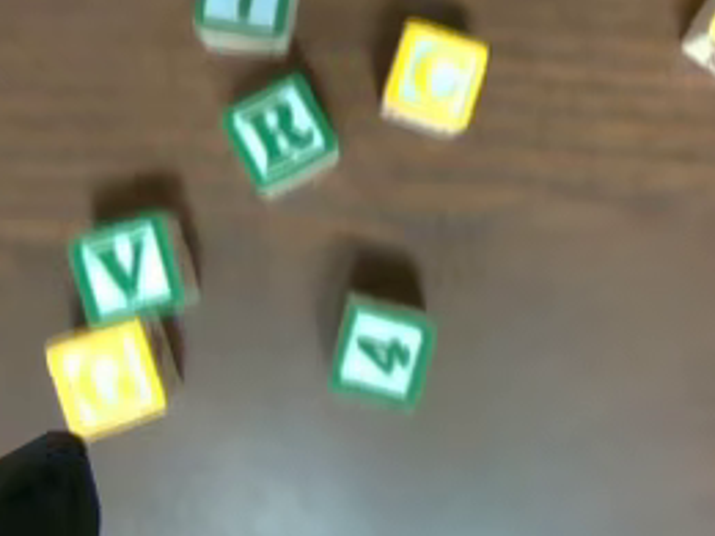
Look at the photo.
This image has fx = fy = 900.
Suppose the picture is mirrored left-to-right. Is the yellow-faced cube at (441, 59) then to the left or right of the green-framed cube at (281, 136)? left
Between the claim that the green-framed cube at (281, 136) is further left than the yellow-faced cube at (441, 59) and the claim that the yellow-faced cube at (441, 59) is further left than the green-framed cube at (281, 136), which is correct, the second claim or the first claim? the first claim
